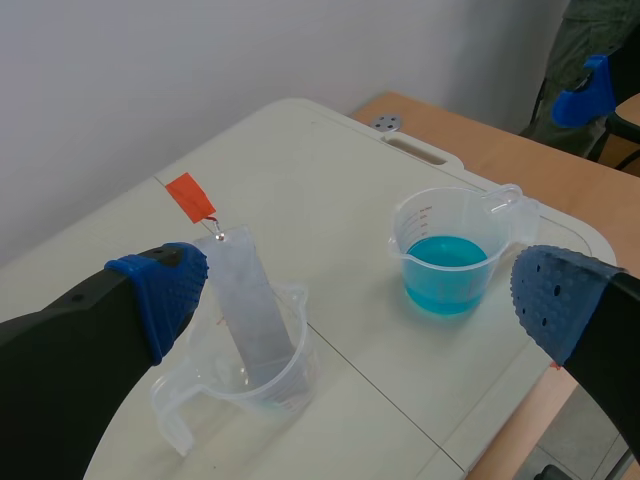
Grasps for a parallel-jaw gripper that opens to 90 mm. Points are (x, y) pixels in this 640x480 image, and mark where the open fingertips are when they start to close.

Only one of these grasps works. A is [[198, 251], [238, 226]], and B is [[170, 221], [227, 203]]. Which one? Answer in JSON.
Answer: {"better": "B", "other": "slips"}

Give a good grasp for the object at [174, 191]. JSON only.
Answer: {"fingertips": [[176, 231], [224, 203]]}

